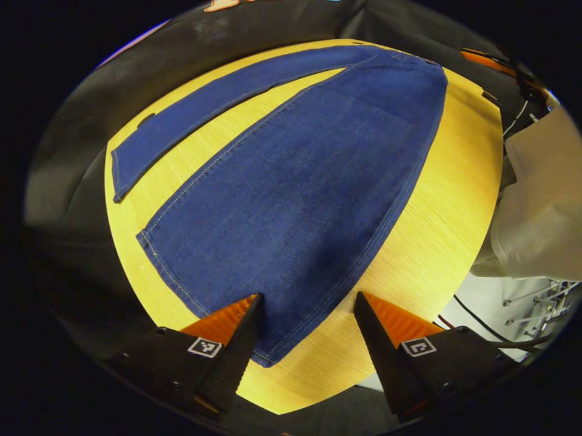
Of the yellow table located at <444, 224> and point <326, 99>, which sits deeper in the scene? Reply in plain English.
Point <326, 99>, it's more distant.
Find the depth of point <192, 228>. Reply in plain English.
It's 16.7 cm away.
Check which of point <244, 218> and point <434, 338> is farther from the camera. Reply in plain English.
Point <244, 218>, it's more distant.
